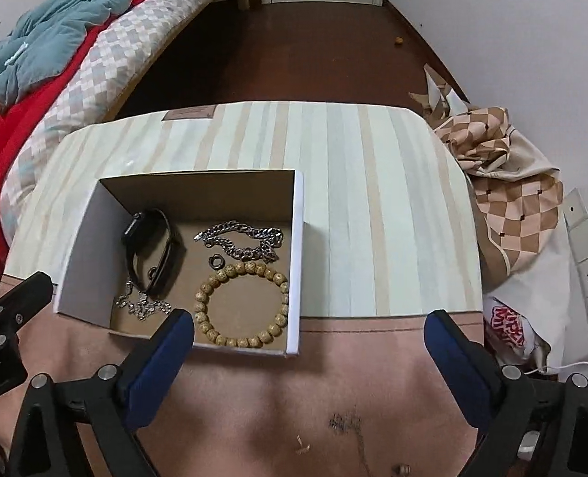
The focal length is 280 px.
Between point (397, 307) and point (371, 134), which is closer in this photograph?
point (397, 307)

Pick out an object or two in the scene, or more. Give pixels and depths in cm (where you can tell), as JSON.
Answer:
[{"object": "open cardboard box", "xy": [82, 237], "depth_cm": 17.6}, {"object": "black watch", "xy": [153, 247], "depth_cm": 23.7}, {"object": "thin chain", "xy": [367, 469]}, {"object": "wooden bead bracelet", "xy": [241, 302]}, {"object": "silver chain", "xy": [241, 239]}]

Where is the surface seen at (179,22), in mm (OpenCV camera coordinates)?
(-370, -670, 633)

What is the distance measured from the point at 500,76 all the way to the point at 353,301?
0.961m

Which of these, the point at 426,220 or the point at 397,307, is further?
the point at 426,220

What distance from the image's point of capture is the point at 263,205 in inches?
8.68

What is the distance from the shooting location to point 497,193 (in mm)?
537

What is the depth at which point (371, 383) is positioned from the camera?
0.604ft

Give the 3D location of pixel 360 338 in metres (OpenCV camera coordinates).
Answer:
(0.049, 0.076, 0.200)

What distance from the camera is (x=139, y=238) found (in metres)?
0.222

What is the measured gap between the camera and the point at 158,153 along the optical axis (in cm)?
29.0

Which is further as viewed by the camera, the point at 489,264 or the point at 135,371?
the point at 489,264

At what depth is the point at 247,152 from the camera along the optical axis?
28.2 centimetres

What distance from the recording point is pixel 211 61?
1.162 metres

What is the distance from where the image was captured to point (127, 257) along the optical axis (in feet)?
0.707

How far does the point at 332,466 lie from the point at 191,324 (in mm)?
159

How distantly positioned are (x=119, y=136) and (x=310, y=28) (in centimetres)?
151.5
